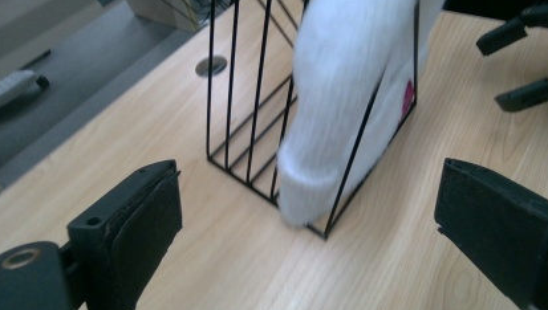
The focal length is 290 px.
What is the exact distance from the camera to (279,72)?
0.399 metres

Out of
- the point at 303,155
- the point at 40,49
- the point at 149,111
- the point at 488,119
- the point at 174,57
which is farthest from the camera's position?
the point at 40,49

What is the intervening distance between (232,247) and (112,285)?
0.715 feet

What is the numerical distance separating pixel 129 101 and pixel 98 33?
173.4 cm

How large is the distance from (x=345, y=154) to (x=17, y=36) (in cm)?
133.5

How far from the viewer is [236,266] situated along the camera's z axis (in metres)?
0.259

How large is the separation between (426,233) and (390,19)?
18.1cm

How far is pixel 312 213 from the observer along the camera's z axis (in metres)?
0.257

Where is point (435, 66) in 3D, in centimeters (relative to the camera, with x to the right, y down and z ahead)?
(20.2, -11.0, 35.6)

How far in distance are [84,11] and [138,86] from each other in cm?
103.2

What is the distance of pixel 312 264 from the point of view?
25.0cm

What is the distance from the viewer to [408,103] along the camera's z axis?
299 mm

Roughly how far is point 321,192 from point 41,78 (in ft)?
6.047

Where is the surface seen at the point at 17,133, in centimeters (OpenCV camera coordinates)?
(-121.4, -10.4, 136.4)

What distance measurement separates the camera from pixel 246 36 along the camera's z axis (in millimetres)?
461

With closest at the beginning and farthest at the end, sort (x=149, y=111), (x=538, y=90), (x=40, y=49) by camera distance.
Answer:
1. (x=538, y=90)
2. (x=149, y=111)
3. (x=40, y=49)

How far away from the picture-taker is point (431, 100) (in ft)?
1.079

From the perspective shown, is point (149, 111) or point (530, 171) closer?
point (530, 171)

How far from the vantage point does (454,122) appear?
30.7cm

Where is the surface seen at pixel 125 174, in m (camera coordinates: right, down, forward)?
(-0.176, 0.023, 0.342)

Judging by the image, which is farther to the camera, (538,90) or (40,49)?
(40,49)

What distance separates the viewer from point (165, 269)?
269 millimetres
